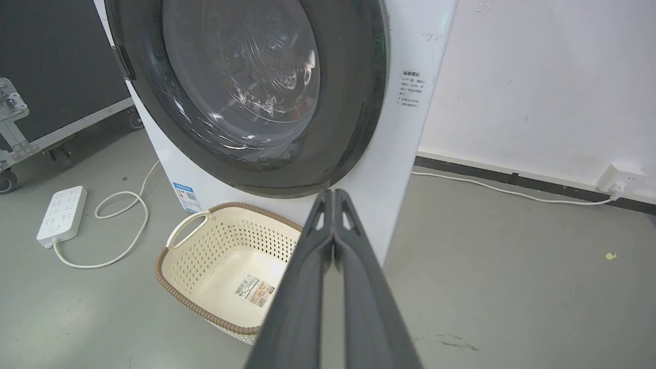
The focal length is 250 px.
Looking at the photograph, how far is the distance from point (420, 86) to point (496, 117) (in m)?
0.635

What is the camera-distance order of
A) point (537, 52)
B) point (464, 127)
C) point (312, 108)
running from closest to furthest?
point (312, 108)
point (537, 52)
point (464, 127)

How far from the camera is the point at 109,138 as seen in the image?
1181 millimetres

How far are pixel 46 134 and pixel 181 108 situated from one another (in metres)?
0.802

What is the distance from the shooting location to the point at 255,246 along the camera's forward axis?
67.4 centimetres

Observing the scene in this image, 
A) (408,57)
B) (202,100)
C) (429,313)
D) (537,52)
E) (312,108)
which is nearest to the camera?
(408,57)

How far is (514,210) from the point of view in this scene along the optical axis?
2.670ft

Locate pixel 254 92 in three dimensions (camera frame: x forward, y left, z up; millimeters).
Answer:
(475, 136, 171)

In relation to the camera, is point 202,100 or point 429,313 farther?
point 429,313

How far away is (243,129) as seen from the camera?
0.518 metres

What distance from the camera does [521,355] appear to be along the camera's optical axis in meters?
0.498

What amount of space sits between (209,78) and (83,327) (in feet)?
2.011

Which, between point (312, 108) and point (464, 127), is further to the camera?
point (464, 127)

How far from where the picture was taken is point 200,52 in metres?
0.457

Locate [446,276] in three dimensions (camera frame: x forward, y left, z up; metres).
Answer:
(0.639, -0.309, -0.241)

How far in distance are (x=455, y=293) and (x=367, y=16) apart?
624 mm

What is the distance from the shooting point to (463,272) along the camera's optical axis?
2.125ft

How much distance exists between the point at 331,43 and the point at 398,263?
1.840ft

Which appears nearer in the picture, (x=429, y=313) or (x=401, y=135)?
(x=401, y=135)

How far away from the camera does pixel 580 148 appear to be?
0.761m

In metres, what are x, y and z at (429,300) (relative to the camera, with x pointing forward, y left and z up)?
(0.594, -0.245, -0.280)

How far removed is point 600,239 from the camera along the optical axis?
716 mm

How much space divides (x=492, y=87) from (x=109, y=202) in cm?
130.4
